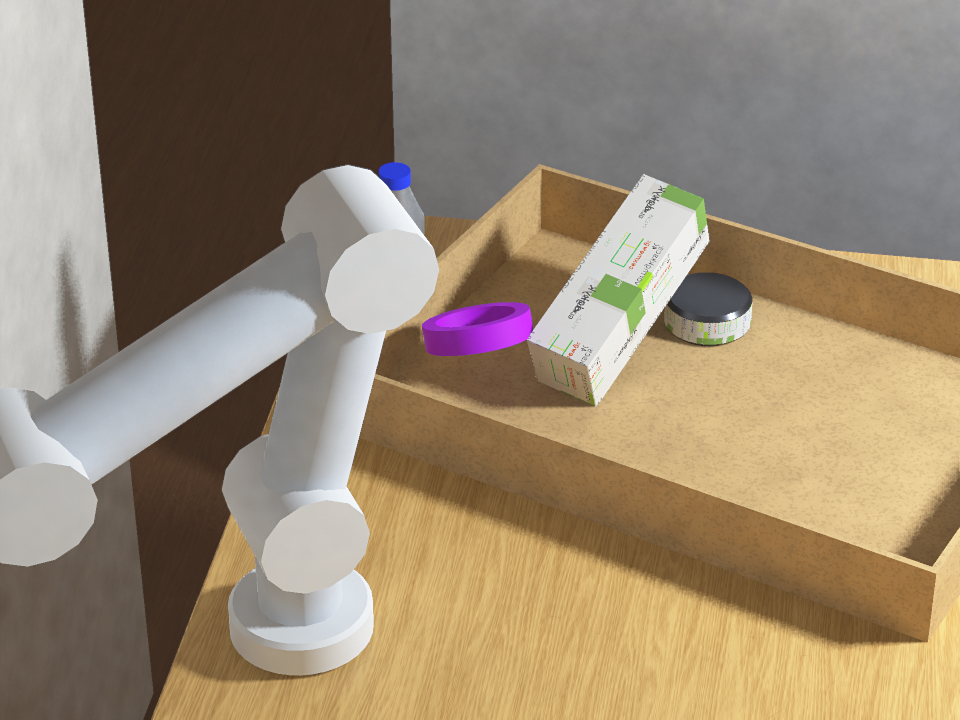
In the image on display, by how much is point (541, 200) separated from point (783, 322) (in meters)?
0.293

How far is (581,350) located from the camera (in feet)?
8.030

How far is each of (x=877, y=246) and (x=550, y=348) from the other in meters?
0.722

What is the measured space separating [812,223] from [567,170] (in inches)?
11.31

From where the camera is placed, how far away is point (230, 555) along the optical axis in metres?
2.323

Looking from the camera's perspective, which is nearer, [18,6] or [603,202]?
[18,6]

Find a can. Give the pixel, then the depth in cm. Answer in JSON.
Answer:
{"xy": [709, 309], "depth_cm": 256.2}

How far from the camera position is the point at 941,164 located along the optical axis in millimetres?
2973

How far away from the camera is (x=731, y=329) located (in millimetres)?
2562

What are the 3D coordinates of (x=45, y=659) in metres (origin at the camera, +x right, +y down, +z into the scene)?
(-0.456, 0.314, 2.790)

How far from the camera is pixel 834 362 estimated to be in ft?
8.366

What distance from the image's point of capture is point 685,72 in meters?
2.960

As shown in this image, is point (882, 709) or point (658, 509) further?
point (658, 509)

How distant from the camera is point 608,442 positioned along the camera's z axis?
2.448 m

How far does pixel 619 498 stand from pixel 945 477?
0.309 m

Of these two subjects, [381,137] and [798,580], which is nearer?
[798,580]

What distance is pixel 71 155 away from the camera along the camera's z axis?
2717 millimetres

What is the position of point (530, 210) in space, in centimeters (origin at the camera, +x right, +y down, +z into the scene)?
(5.2, -15.3, 271.1)
